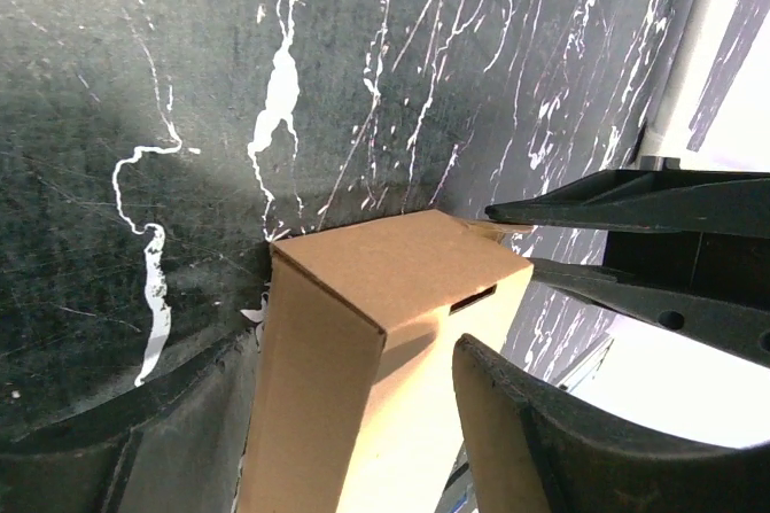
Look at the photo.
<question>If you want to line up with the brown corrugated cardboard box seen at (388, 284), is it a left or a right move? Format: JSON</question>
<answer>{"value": "right"}</answer>
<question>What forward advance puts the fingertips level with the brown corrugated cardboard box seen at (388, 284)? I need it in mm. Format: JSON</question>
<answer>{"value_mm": 14}</answer>
